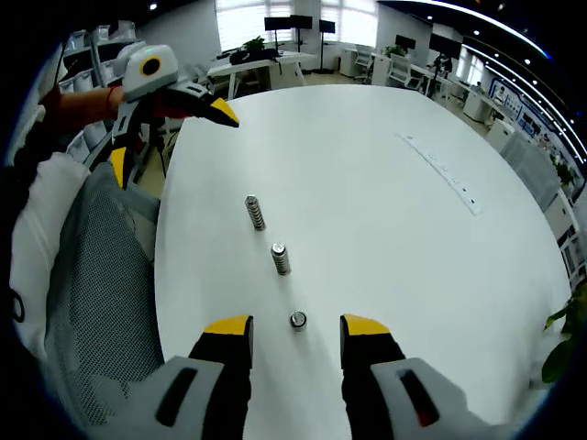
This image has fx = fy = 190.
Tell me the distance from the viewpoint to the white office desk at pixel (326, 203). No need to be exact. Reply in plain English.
The camera is 29 centimetres from the white office desk at pixel (326, 203).
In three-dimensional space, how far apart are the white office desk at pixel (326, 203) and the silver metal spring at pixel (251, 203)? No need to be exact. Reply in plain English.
Estimated: 12 centimetres.
